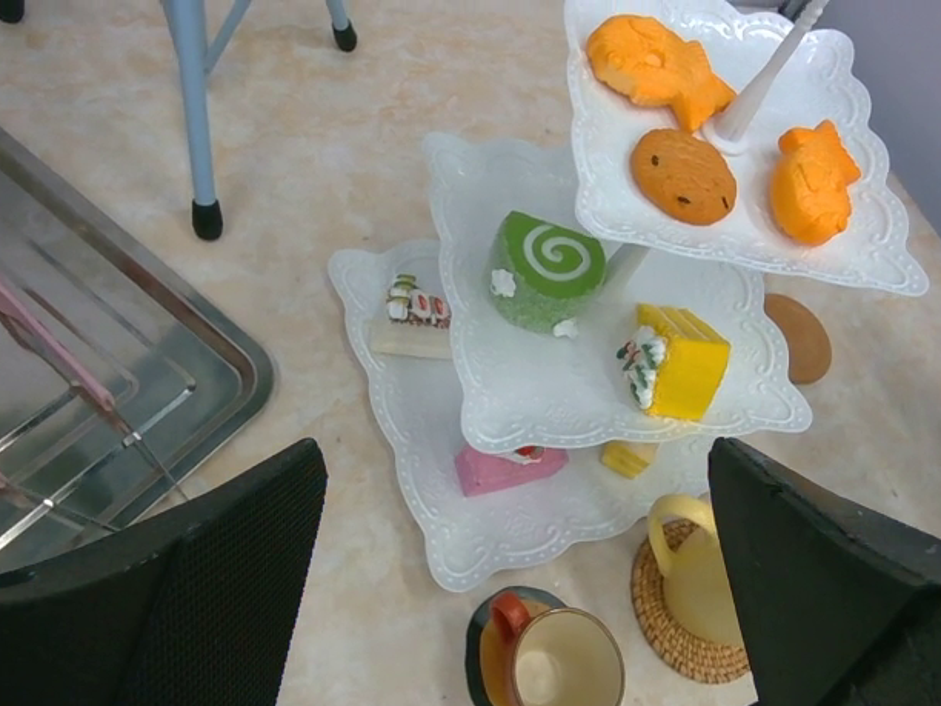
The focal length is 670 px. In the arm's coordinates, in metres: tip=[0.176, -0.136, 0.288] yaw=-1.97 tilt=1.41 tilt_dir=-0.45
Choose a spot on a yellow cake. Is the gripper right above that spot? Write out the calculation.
Yellow cake: at (675, 353)
Spot straight below the gripper: (369, 637)
Gap right in the picture: about 0.111 m
Gap up in the picture: about 0.108 m
Picture right, in the arm's axes = (cos(yaw), sin(yaw)) = (cos(-1.97), sin(-1.97)) = (-0.389, -0.921)
Picture up, in the arm's axes = (-sin(yaw), cos(yaw)) = (0.921, -0.389)
Move = gap right * picture right + gap up * picture up = 0.111 * (-0.389, -0.921) + 0.108 * (0.921, -0.389) = (0.056, -0.144) m
Goal = tip + move = (0.176, -0.136) + (0.056, -0.144) = (0.232, -0.280) m
Distance to move = sqrt(0.056^2 + (-0.144)^2) = 0.155 m
Lined up (within 0.02 m)? 0.155 >= 0.02, so no
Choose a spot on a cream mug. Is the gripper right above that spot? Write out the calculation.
Cream mug: at (698, 591)
Spot straight below the gripper: (369, 637)
Gap right in the picture: about 0.182 m
Gap up in the picture: about 0.027 m
Picture right, in the arm's axes = (cos(yaw), sin(yaw)) = (cos(-1.97), sin(-1.97)) = (-0.389, -0.921)
Picture up, in the arm's axes = (-sin(yaw), cos(yaw)) = (0.921, -0.389)
Move = gap right * picture right + gap up * picture up = 0.182 * (-0.389, -0.921) + 0.027 * (0.921, -0.389) = (-0.046, -0.178) m
Goal = tip + move = (0.176, -0.136) + (-0.046, -0.178) = (0.130, -0.314) m
Distance to move = sqrt((-0.046)^2 + (-0.178)^2) = 0.184 m
Lined up (within 0.02 m)? 0.184 >= 0.02, so no
